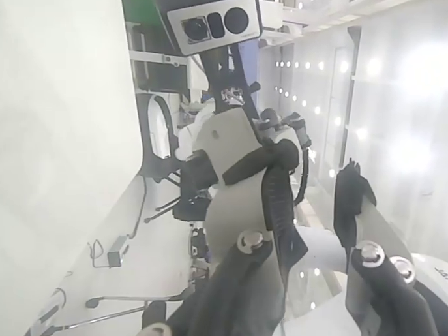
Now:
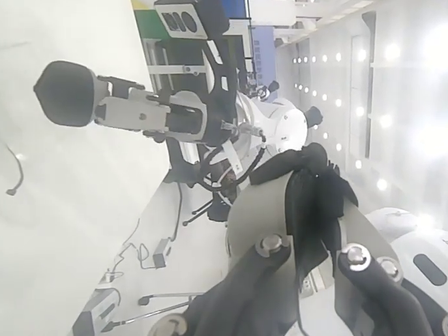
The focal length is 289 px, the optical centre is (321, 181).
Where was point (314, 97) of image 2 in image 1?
[294, 102]
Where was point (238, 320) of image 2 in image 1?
on the gripper
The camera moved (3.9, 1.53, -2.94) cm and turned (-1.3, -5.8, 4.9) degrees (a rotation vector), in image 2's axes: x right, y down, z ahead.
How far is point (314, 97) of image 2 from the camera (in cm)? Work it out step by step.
In image 1: (294, 102)
Lens distortion: small
Without the rotation = (294, 102) rotated by (1.3, 5.8, -4.9) degrees = (316, 97)
Disparity in x = 316 - 314 = 2 px, too small to triangulate
Depth by eye ≈ 735.5 cm
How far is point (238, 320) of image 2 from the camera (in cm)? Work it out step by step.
In image 1: it moves with the camera, so can't triangulate
Depth by eye ≈ 7.4 cm
